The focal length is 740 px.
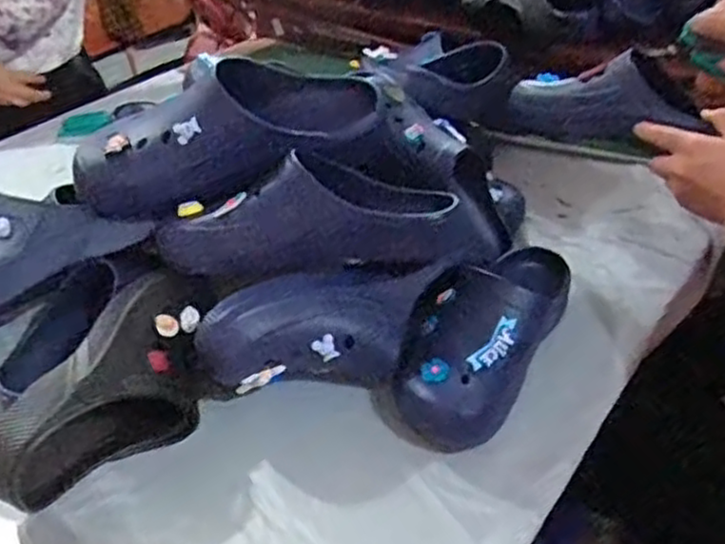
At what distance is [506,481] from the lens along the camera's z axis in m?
0.617

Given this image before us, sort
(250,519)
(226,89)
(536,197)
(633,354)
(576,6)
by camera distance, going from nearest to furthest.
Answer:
(250,519)
(226,89)
(633,354)
(536,197)
(576,6)

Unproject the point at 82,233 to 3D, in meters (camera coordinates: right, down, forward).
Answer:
(-0.266, -0.037, 0.701)

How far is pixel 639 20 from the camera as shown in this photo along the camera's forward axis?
108.1 centimetres

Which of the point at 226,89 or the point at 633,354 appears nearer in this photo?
the point at 226,89

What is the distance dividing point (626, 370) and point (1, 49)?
102.1 cm

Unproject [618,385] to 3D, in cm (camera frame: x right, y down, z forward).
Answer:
(24.6, 10.9, 71.0)

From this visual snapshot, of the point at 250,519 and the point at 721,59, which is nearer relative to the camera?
the point at 250,519

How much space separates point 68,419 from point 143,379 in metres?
0.068

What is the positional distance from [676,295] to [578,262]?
11.3 cm

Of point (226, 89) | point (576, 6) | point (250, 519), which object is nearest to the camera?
point (250, 519)

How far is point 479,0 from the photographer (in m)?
1.071

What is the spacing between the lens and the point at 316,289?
0.666 metres

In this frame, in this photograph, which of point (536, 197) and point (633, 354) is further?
point (536, 197)

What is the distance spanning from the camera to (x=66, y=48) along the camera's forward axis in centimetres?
123.7

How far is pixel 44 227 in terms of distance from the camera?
0.700m

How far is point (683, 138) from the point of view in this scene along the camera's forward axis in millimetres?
694

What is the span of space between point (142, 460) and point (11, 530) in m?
0.112

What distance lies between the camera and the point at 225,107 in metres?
0.664

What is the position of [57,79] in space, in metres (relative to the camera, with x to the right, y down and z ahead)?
(-0.523, -0.330, 1.267)

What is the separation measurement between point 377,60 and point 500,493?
30.31 inches

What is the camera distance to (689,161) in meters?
0.677
